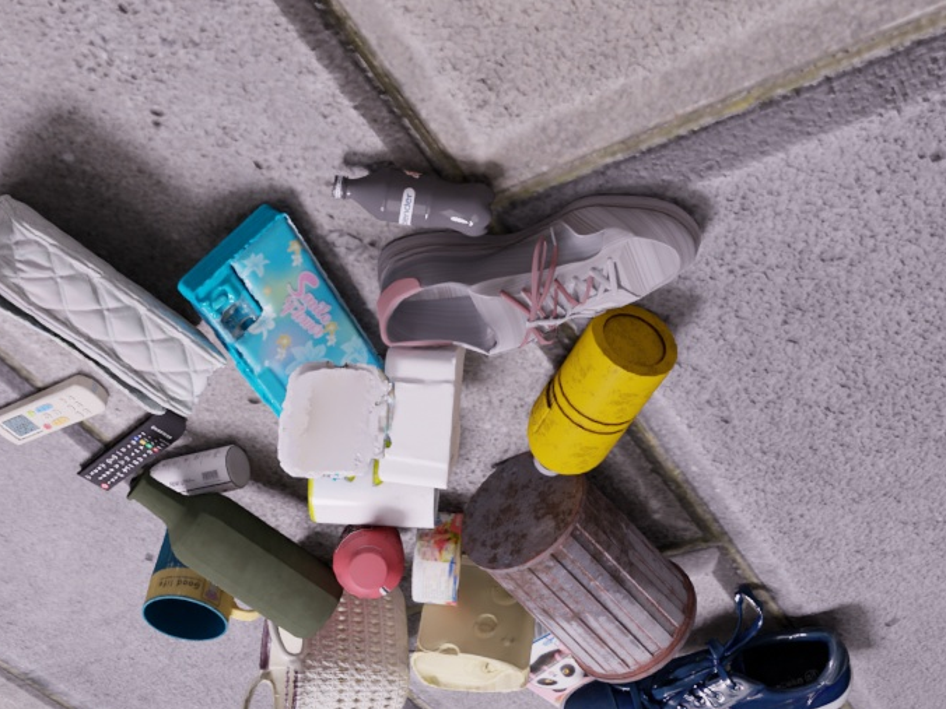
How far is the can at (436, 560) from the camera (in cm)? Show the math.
Opposite edges: (442, 514), (435, 605)
Actual size ≈ 8.4 cm
Apparent size = √((442 − 435)² + (605 − 514)²) = 91 px
Focal length ≈ 1280 px
Depth = focal length × actual size / apparent size = 1280 × 8.4 / 91 = 118.2 cm
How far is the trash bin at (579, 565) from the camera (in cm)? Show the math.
Opposite edges: (486, 478), (671, 659)
Actual size ≈ 22.9 cm
Apparent size = √((671 − 486)² + (659 − 478)²) = 259 px
Depth = focal length × actual size / apparent size = 1280 × 22.9 / 259 = 113.2 cm
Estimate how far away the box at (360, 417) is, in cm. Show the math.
Opposite edges: (278, 421), (458, 419)
Actual size ≈ 13.4 cm
Apparent size = √((458 − 278)² + (421 − 419)²) = 180 px
Depth = focal length × actual size / apparent size = 1280 × 13.4 / 180 = 95.3 cm
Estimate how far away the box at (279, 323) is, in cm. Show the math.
Opposite edges: (266, 204), (378, 372)
Actual size ≈ 15.5 cm
Apparent size = √((378 − 266)² + (372 − 204)²) = 202 px
Depth = focal length × actual size / apparent size = 1280 × 15.5 / 202 = 98.2 cm
